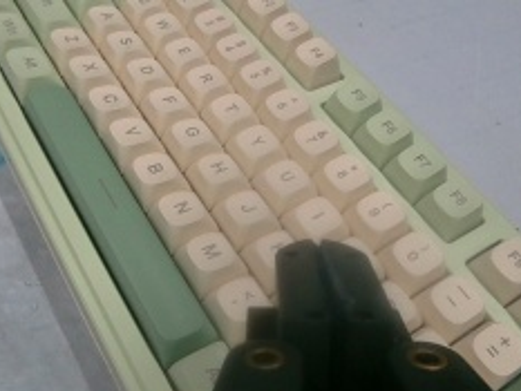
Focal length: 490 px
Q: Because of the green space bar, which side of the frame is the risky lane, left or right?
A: left
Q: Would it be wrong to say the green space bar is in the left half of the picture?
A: no
